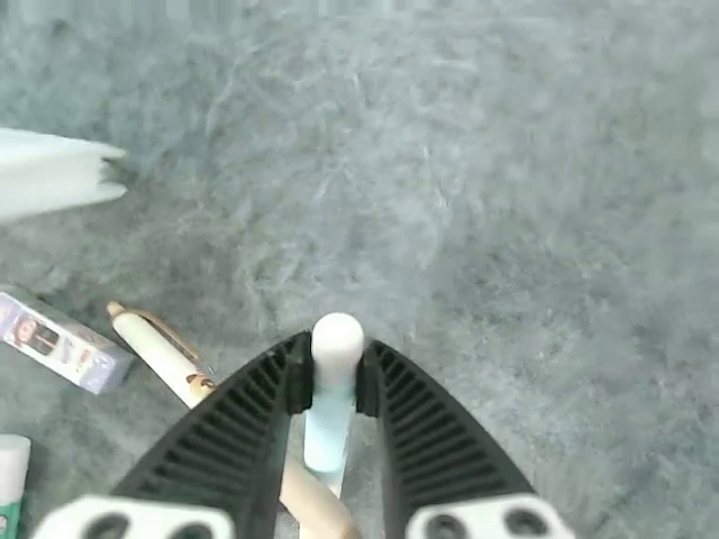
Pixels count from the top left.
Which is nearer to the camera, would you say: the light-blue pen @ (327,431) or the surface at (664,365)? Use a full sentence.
For the light-blue pen @ (327,431) versus the surface at (664,365), closer to the camera is the light-blue pen @ (327,431).
